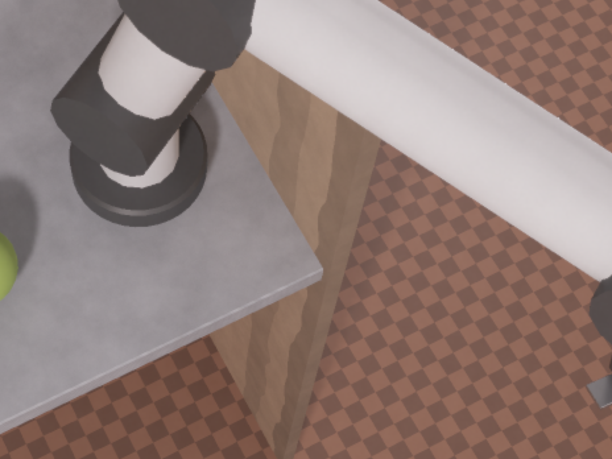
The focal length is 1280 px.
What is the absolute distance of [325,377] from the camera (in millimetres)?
2053

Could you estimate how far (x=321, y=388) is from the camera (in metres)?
2.04

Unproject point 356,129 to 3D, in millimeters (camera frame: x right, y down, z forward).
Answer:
(41, -81, 1047)

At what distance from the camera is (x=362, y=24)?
3.003 ft

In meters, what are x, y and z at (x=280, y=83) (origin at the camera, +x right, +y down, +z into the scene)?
(-0.024, -0.134, 1.177)

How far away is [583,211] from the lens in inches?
36.02

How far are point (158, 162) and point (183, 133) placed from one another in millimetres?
74

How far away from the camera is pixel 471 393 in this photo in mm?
2062

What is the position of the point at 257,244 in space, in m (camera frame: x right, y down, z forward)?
(-0.049, 0.016, 1.313)

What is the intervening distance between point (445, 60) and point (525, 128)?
75 millimetres

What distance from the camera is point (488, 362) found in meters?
2.09

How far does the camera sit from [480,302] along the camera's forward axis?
2.13m

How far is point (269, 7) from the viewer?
91.3 cm

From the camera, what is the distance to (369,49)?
0.91 meters
